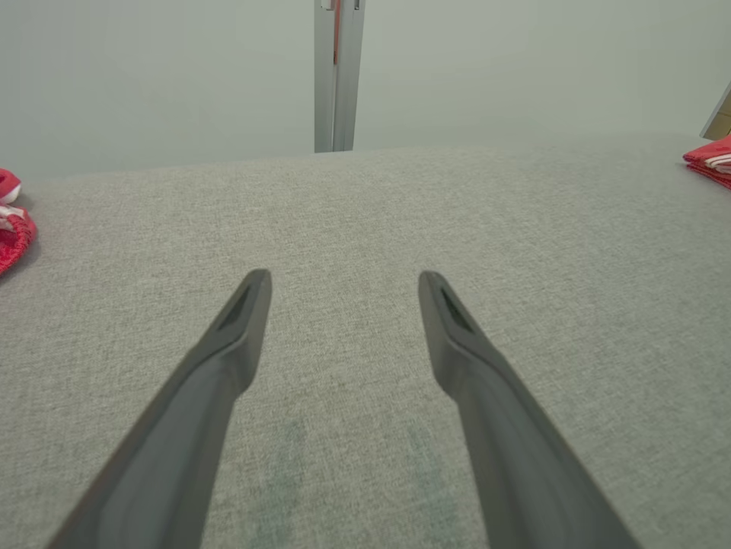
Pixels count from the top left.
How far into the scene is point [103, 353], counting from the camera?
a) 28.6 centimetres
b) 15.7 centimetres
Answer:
b
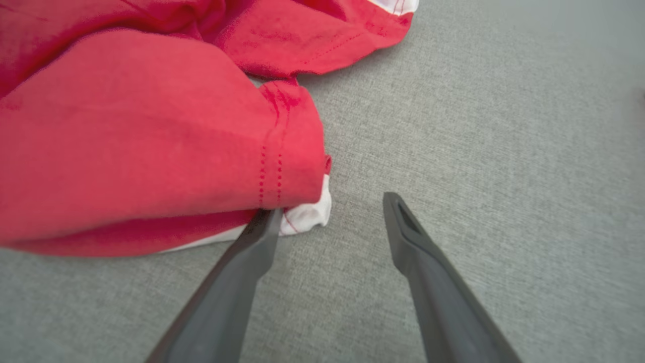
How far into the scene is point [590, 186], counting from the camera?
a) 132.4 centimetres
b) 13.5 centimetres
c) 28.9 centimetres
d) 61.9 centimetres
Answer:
b
